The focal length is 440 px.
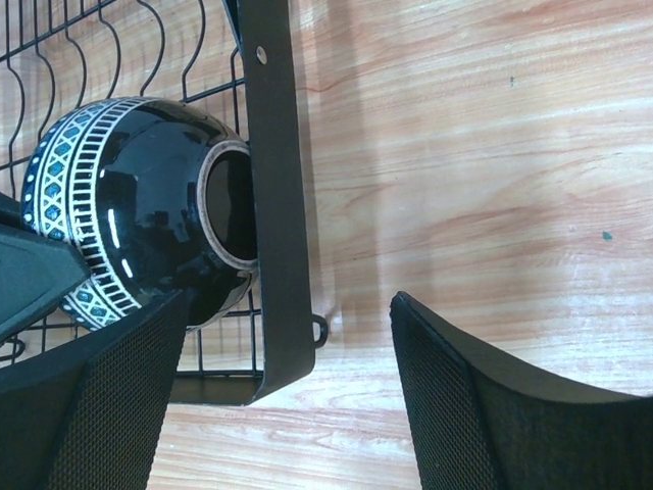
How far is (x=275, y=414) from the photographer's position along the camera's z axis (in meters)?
0.251

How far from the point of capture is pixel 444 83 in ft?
0.724

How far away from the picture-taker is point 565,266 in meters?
0.196

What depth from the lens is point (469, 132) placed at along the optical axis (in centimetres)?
21.5

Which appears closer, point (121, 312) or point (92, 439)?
point (92, 439)

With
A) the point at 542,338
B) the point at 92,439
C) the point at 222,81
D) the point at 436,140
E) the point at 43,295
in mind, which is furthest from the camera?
the point at 222,81

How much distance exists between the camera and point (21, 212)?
0.156m

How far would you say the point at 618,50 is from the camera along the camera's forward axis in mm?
192

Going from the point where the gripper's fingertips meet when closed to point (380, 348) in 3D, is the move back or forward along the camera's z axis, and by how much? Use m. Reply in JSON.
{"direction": "forward", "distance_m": 0.079}

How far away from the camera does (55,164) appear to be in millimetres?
151

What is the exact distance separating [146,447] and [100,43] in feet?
1.062

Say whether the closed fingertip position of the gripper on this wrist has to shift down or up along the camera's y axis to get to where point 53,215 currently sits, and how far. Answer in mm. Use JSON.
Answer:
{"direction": "up", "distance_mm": 29}

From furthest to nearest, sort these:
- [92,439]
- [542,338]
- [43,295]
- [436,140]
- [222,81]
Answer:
1. [222,81]
2. [436,140]
3. [542,338]
4. [43,295]
5. [92,439]

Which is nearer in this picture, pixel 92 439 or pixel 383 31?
pixel 92 439

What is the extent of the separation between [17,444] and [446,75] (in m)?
0.222

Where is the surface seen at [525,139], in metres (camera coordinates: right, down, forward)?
(0.091, -0.048, 0.205)

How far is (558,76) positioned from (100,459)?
223 millimetres

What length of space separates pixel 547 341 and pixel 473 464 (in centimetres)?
13.9

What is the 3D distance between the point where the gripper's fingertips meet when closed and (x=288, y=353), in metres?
0.050

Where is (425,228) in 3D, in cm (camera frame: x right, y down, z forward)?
(4.9, -0.8, 22.2)

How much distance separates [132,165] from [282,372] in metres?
0.102

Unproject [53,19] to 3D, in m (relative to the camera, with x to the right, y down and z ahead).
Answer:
(-0.226, -0.187, 0.349)

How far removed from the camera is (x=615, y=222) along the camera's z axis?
0.190m

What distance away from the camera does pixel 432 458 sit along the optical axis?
104mm

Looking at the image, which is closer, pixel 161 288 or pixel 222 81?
pixel 161 288

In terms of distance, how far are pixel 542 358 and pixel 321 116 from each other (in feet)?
0.539

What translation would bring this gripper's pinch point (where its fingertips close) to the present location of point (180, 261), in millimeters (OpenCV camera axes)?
(-40, -13, 8)
